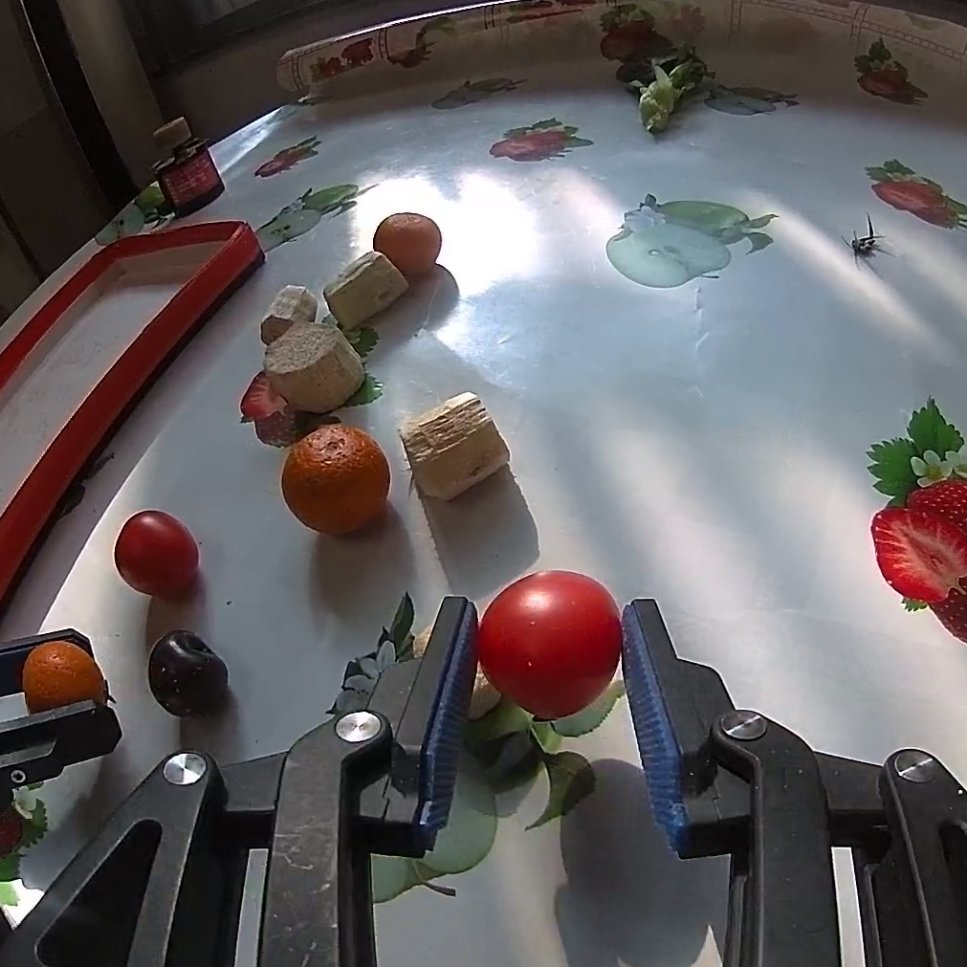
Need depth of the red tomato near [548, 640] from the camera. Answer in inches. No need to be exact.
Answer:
Looks like 4 in.
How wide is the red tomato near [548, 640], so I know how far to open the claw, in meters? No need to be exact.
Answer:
Just about 0.03 m.
